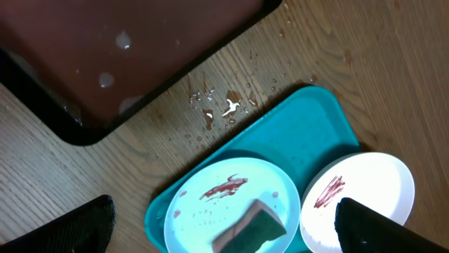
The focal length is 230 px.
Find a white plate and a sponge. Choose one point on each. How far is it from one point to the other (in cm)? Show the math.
White plate: pixel (206, 216), depth ≈ 30.8 cm
Sponge: pixel (259, 228), depth ≈ 30.3 cm
Gap in the image plane ≈ 7.3 cm
Depth gap = 30.8 - 30.3 = 0.5 cm
Total distance = √(gap in the image plane² + depth gap²) = √(7.3² + 0.5²) = 7.3 cm
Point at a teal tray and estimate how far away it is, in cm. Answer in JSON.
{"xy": [302, 135], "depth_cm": 31.7}
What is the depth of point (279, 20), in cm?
27.8
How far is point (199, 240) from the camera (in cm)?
31.4
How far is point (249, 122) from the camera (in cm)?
29.8
